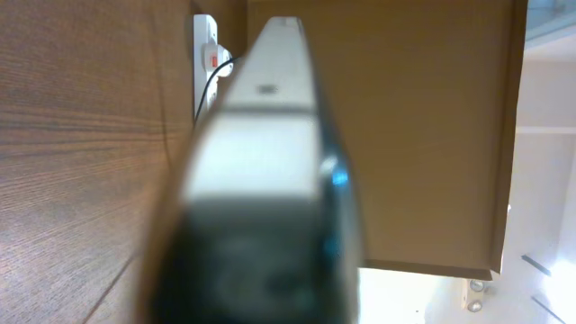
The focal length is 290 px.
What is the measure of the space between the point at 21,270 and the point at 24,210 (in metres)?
0.045

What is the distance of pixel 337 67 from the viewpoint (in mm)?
847

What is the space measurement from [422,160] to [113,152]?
80.0 cm

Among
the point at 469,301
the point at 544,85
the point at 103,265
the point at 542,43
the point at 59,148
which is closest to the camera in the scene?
the point at 59,148

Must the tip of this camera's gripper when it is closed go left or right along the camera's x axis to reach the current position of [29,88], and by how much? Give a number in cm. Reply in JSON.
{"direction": "left", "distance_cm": 19.7}

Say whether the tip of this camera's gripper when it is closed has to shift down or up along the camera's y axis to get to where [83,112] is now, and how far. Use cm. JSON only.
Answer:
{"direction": "up", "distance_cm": 8.2}

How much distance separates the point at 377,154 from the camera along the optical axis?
87.2 centimetres

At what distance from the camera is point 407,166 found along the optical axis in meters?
0.869

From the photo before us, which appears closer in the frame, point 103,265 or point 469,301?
point 103,265

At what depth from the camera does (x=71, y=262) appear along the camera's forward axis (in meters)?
0.264

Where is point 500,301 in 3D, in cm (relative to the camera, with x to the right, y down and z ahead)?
(158.4, 103.8, 215.9)

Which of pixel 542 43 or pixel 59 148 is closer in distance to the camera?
pixel 59 148

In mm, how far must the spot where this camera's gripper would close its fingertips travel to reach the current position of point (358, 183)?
827

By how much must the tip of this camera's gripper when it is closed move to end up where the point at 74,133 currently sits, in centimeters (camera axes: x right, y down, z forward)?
(-19.4, -6.0, 16.8)

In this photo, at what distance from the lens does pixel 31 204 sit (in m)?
0.226

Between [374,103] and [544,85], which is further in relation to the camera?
[544,85]

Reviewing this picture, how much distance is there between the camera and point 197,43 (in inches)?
20.17

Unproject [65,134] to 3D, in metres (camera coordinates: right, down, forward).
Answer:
(-0.196, -0.025, 0.254)

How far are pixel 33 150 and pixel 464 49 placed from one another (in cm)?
95.8

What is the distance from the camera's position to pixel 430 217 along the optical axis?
0.889 meters

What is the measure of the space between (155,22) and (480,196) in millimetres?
927

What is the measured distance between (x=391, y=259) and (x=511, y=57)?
683mm

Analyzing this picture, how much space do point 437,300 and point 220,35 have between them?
243.5 cm

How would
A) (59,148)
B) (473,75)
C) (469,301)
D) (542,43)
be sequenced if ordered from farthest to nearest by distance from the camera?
(469,301)
(542,43)
(473,75)
(59,148)

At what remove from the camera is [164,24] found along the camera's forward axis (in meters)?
0.411

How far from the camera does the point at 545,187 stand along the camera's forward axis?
198.4 cm

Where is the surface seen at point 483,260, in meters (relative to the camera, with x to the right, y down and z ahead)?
(0.599, 0.300, 0.889)
